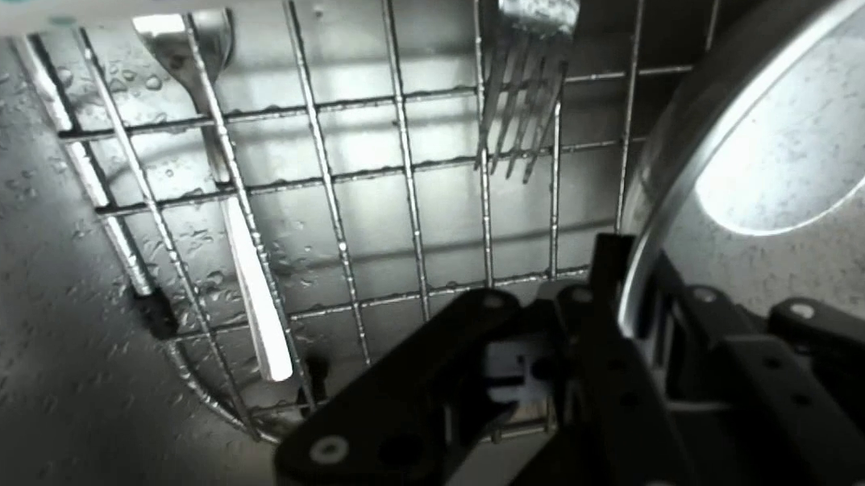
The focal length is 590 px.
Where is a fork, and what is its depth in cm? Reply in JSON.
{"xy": [538, 1], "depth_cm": 17.9}
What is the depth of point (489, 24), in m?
0.196
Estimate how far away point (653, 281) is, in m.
0.138
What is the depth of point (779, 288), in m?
0.210
